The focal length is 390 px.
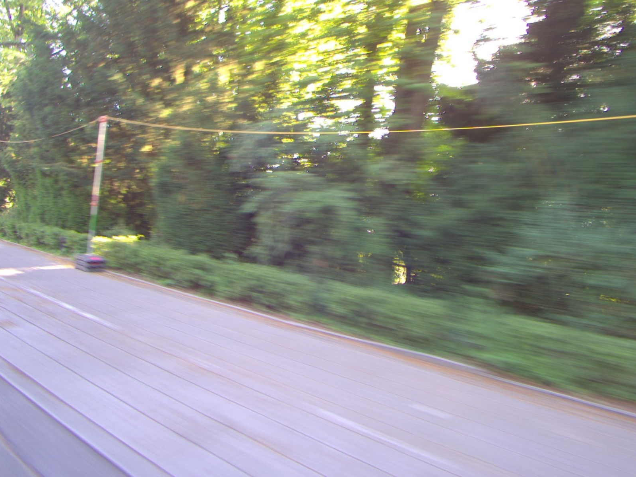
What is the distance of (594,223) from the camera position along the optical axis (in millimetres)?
5367

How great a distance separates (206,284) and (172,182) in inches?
123

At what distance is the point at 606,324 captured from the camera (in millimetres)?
4814

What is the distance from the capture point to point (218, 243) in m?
9.19

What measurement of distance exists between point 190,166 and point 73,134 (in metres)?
4.67

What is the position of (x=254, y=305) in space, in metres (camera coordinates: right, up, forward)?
(-1.14, -1.17, 7.07)

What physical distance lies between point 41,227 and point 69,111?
389cm

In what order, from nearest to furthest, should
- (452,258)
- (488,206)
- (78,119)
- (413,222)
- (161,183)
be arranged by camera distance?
(488,206) → (452,258) → (413,222) → (161,183) → (78,119)

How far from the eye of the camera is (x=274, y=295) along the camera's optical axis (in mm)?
6589

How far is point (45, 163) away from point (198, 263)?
8.82m

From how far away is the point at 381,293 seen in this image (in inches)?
217

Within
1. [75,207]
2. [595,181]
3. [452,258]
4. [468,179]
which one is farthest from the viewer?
[75,207]

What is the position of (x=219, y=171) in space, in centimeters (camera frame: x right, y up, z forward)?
(-221, 143, 884)

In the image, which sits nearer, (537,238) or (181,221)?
(537,238)

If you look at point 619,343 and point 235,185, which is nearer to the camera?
point 619,343

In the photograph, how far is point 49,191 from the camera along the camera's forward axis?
12890 millimetres

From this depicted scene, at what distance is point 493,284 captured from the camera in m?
5.80

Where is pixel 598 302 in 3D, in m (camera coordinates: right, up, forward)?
(3.52, -0.77, 4.85)

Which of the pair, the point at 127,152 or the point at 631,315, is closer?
the point at 631,315

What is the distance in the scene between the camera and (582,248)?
16.0 ft

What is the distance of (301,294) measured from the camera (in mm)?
6274

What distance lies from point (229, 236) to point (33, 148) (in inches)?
389

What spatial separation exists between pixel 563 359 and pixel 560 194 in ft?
7.18
